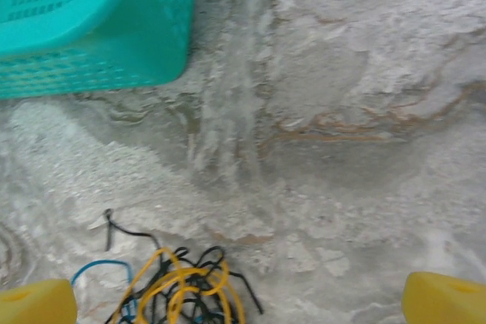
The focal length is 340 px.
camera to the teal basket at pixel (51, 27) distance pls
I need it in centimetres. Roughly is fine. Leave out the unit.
11
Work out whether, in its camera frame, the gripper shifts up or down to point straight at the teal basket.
up
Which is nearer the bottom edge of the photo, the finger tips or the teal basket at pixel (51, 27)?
the finger tips
